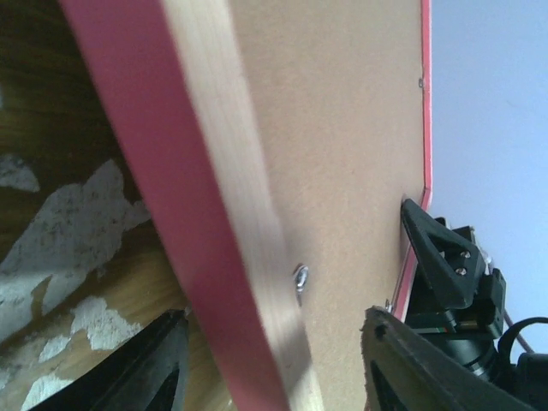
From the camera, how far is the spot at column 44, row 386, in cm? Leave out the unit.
6.2
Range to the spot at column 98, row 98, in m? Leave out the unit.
0.089
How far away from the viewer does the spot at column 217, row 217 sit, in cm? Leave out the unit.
8.0
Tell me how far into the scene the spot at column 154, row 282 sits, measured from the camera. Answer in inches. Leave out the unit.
4.7
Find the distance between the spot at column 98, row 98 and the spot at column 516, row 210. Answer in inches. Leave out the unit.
28.3
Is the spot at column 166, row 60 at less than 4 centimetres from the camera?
No
